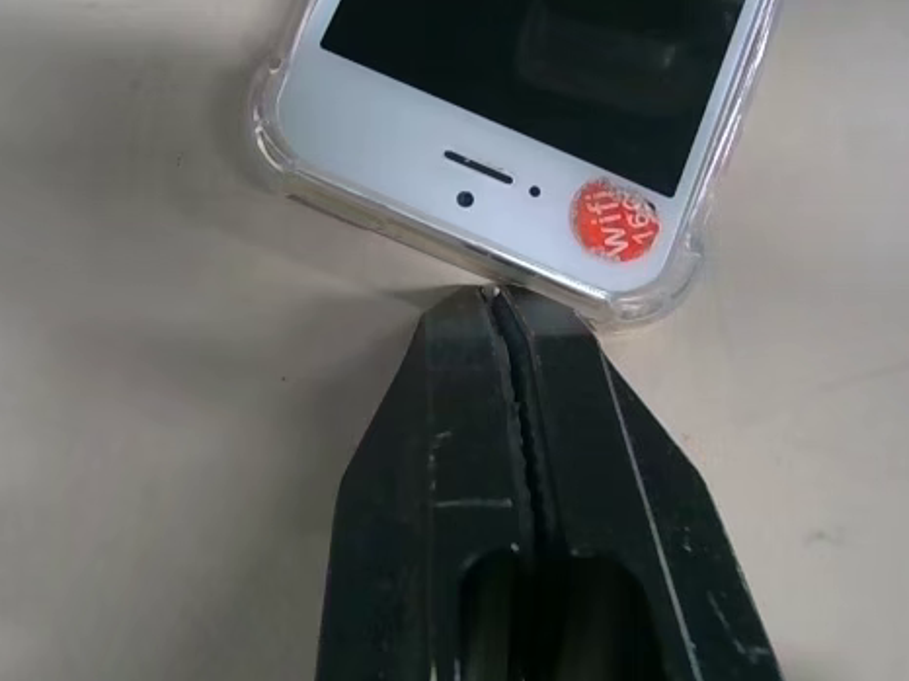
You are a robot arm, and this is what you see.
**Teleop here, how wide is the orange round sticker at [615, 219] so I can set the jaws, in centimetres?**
1.2 centimetres.

